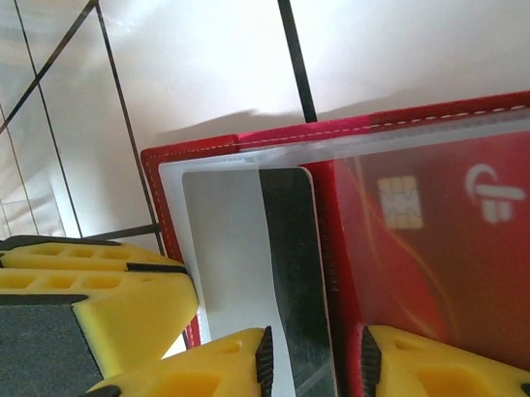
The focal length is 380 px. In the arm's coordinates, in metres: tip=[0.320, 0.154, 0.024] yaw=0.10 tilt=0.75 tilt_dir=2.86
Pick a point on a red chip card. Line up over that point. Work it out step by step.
Red chip card: at (446, 250)
Where the gripper would land: (332, 336)
Offset right in the image ≈ 0.028 m
Offset up in the image ≈ 0.028 m
Image right, in the arm's axes = (cos(yaw), sin(yaw)) = (cos(0.10), sin(0.10)) = (0.995, 0.100)
Image up, in the arm's axes = (-sin(yaw), cos(yaw)) = (-0.100, 0.995)
Move = offset right × image right + offset up × image up = 0.028 × (0.995, 0.100) + 0.028 × (-0.100, 0.995) = (0.025, 0.031) m
Goal = tip + move = (0.320, 0.154) + (0.025, 0.031) = (0.345, 0.185) m
Distance to move = √(0.025² + 0.031²) = 0.040 m
Lined up already (within 0.02 m)? 0.040 ≥ 0.02, so no
